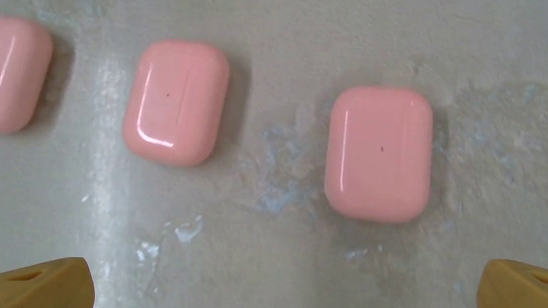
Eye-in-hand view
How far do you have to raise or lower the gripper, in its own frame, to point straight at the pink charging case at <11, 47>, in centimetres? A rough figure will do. Up: 3 centimetres
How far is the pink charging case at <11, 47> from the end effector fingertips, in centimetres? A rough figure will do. Around 18 centimetres
